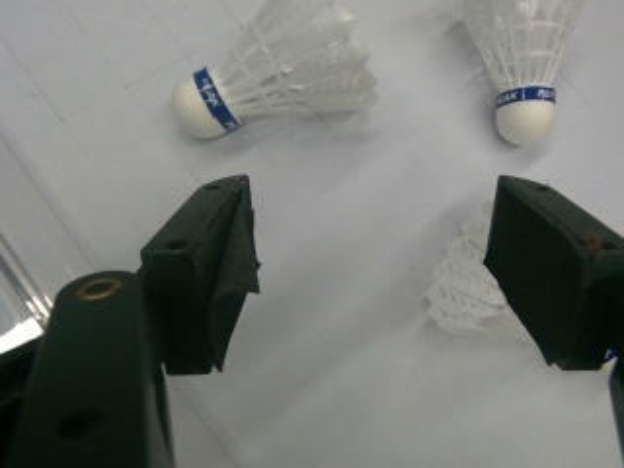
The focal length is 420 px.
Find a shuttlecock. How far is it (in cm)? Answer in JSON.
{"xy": [291, 71], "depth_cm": 15.9}
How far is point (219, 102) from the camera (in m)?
0.166
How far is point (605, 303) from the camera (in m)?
0.078
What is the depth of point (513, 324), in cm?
17.9
